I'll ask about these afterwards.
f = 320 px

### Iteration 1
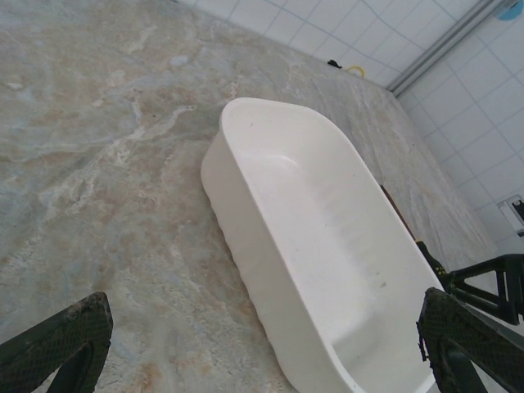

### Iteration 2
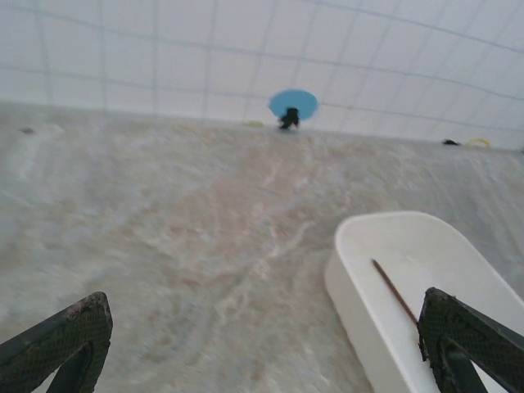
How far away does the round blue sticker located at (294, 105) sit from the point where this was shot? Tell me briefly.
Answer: Maybe 56.7 centimetres.
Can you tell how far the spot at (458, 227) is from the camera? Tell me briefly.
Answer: Maybe 46.7 centimetres.
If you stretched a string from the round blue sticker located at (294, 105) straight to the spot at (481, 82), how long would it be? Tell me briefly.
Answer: About 37.0 centimetres, straight-line.
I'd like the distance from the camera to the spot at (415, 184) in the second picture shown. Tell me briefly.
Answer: Roughly 52.1 centimetres from the viewpoint.
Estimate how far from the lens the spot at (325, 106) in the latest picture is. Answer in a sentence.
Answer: That's 58.1 centimetres.
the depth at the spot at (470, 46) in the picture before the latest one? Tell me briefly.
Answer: 73.1 centimetres or so.
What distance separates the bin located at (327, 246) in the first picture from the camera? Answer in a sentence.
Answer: The camera is 32.3 centimetres from the bin located at (327, 246) in the first picture.
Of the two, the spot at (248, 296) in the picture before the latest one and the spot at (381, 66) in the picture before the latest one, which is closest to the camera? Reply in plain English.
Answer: The spot at (248, 296) in the picture before the latest one, it seems.
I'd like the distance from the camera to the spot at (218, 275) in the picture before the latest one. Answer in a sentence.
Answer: It's about 23.8 centimetres away.
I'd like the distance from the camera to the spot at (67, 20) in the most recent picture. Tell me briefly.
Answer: Estimated at 41.1 centimetres.
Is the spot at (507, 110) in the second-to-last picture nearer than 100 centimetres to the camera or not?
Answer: Yep.
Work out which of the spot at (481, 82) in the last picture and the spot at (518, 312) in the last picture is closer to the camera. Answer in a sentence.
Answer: It looks like the spot at (518, 312) in the last picture is nearer.
